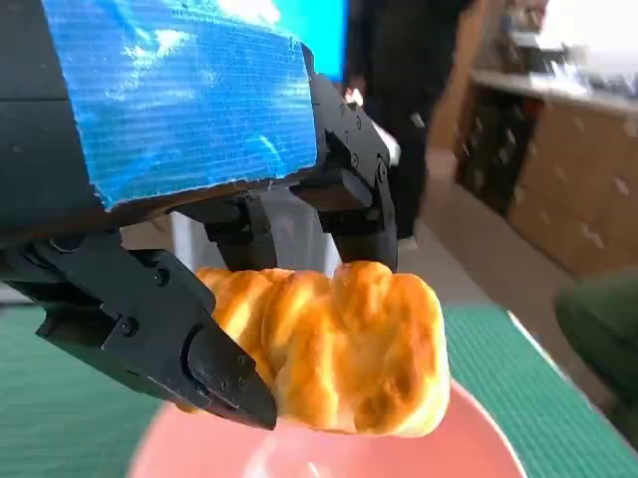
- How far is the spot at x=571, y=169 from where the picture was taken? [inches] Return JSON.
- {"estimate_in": 81.8}
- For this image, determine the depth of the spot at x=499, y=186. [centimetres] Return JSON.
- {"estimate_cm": 271.0}
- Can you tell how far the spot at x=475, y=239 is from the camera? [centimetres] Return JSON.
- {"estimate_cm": 238.1}
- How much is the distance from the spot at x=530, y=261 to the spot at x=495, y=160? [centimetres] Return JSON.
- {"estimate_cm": 90.1}
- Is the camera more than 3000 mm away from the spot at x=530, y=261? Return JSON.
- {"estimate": false}
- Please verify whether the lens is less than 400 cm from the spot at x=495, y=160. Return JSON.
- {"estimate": true}
